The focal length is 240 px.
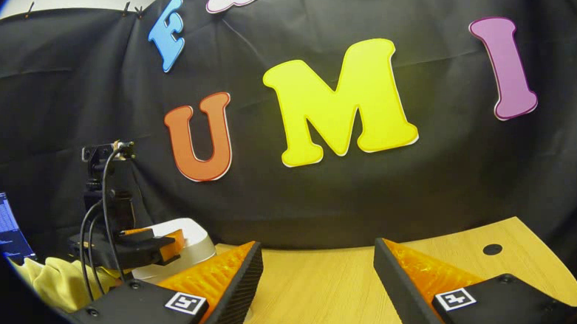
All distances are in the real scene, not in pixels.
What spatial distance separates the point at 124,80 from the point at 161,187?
0.657 m

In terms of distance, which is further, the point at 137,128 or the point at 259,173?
the point at 137,128

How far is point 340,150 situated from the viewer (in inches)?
22.47

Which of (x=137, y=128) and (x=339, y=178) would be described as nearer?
(x=339, y=178)

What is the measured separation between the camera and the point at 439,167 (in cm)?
49.3

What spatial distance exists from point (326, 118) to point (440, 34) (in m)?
0.388

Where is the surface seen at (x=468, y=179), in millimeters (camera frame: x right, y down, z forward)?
(452, 65, 476)

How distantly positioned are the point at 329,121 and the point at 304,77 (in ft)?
0.481

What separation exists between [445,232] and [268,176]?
1.815 ft

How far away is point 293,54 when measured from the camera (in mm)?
576

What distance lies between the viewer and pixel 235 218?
77.5cm

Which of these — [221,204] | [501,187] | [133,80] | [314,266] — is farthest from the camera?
[133,80]

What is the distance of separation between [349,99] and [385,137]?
13.5 cm

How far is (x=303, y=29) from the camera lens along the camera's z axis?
1.828ft

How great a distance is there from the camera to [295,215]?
685mm

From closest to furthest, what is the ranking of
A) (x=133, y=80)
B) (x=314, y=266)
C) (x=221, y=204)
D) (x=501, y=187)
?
(x=501, y=187), (x=314, y=266), (x=221, y=204), (x=133, y=80)

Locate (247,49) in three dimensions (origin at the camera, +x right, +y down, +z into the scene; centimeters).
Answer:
(-13.6, -38.5, 64.1)

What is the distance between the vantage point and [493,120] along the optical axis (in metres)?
0.408

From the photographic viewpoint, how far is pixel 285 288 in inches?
21.70

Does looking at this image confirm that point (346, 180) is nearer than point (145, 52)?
Yes

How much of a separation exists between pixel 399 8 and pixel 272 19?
373 mm

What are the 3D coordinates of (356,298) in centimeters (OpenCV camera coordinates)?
(14.0, 36.0, 44.5)

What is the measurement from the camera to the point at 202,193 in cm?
81.6
